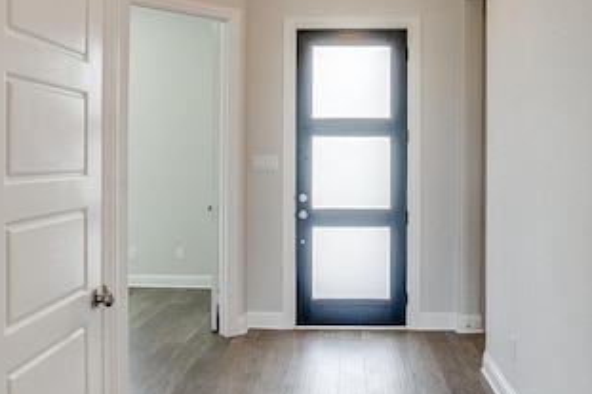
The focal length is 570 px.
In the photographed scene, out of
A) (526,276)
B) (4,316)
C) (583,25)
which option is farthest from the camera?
(526,276)

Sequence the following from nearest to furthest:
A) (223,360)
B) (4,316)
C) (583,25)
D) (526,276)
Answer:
(4,316) → (583,25) → (526,276) → (223,360)

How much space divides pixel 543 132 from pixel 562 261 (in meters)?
0.56

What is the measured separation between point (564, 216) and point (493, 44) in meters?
1.47

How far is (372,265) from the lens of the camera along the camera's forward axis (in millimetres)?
4387

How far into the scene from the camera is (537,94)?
240cm

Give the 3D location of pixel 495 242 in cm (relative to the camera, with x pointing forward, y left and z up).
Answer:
(319, -115, -26)

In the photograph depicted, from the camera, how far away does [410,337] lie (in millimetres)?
4139

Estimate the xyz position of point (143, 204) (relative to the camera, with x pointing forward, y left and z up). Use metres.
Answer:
(5.98, 1.50, -0.06)

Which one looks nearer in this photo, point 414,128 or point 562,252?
point 562,252

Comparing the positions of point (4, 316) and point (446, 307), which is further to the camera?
point (446, 307)

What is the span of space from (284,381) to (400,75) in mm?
2291

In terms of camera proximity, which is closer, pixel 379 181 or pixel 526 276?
pixel 526 276

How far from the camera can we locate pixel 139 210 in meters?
5.99

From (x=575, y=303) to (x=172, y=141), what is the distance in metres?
4.62

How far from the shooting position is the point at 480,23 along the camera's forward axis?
4.03 meters

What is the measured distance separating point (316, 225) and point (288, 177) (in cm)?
43

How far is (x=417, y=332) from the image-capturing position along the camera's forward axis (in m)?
4.26

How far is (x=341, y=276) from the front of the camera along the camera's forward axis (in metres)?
4.42

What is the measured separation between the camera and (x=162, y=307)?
206 inches

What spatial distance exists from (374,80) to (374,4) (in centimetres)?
57

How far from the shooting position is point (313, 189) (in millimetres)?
4375

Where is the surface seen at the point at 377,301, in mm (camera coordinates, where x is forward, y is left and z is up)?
(4376, -639, -786)
